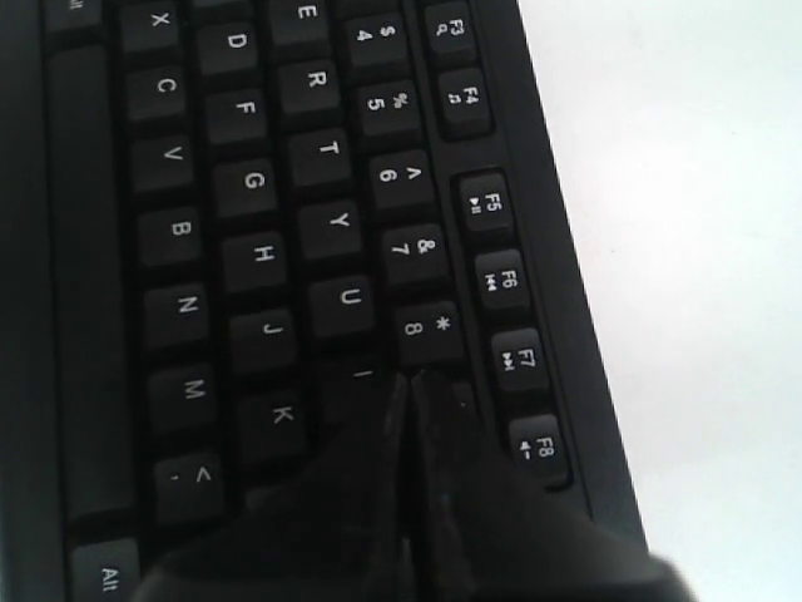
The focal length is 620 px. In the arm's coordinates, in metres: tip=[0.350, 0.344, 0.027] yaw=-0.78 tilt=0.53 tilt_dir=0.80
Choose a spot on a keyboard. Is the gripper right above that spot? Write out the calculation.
Keyboard: pixel (305, 203)
Going straight down, the gripper lands at: (405, 442)
Error right in the picture: about -0.025 m
Error up in the picture: about 0.055 m
Picture right, in the arm's axes = (cos(yaw), sin(yaw)) = (cos(-0.78), sin(-0.78)) = (0.711, -0.703)
Picture up, in the arm's axes = (-sin(yaw), cos(yaw)) = (0.703, 0.711)
Move = error right * picture right + error up * picture up = -0.025 * (0.711, -0.703) + 0.055 * (0.703, 0.711) = (0.021, 0.057) m
Target = tip + move = (0.350, 0.344) + (0.021, 0.057) = (0.371, 0.401) m
Length of the move = sqrt(0.021^2 + 0.057^2) = 0.061 m
Lined up (within 0.02 m)? 0.061 >= 0.02, so no
